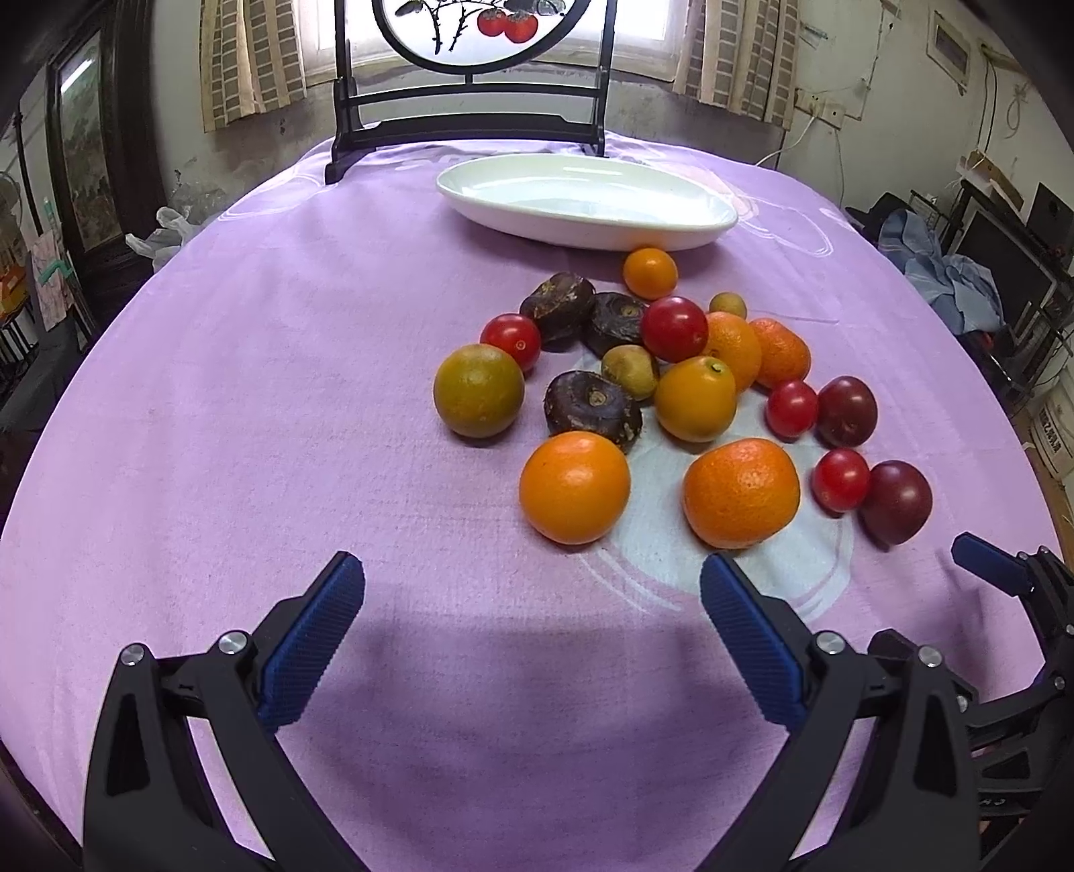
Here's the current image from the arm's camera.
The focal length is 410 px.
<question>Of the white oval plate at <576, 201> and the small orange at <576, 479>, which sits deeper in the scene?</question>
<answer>white oval plate</answer>
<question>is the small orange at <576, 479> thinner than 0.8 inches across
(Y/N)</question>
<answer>N</answer>
